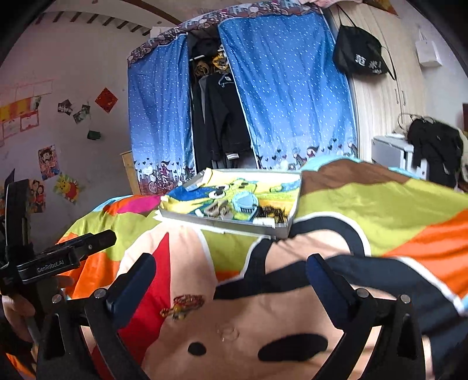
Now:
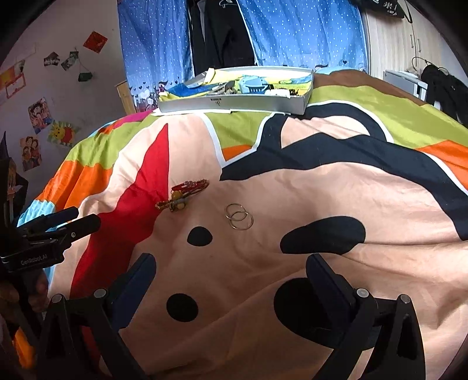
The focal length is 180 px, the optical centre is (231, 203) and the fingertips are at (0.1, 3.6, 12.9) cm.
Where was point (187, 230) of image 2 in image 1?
[186, 340]
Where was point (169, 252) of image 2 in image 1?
[172, 358]
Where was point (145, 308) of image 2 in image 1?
out of view
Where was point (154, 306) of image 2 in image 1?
out of view
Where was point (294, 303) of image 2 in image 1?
out of view
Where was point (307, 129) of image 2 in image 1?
[288, 257]
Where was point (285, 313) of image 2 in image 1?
out of view
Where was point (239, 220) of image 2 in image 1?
[228, 333]
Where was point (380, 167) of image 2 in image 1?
[351, 282]
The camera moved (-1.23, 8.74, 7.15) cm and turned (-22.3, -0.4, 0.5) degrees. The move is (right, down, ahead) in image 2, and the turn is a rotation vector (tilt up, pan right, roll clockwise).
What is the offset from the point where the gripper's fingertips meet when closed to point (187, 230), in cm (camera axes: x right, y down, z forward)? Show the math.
In image 1: (186, 340)
Lens distortion: too large to triangulate
Depth by eye: about 20.3 cm
Right of the camera = (x - centre x) * depth / focal length = (187 - 231) * 20.3 / 180 = -5.0 cm
Down from the camera = (y - centre y) * depth / focal length = (230 - 203) * 20.3 / 180 = 3.0 cm
Offset = (right, down, depth) - fingertips = (-5.0, 3.0, 20.3) - (0.1, 3.6, 12.9) = (-5.1, -0.6, 7.4) cm
Would closing now pinch that exact spot? no
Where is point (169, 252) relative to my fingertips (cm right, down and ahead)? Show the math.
In image 1: (172, 358)
Lens distortion: too large to triangulate
Depth by eye: about 18.4 cm
Right of the camera: about -6.8 cm
Down from the camera: about 5.4 cm
Offset = (right, down, depth) - fingertips = (-6.8, 5.4, 18.4) - (0.1, 3.6, 12.9) = (-6.9, 1.8, 5.5) cm
Would closing now pinch that exact spot? no
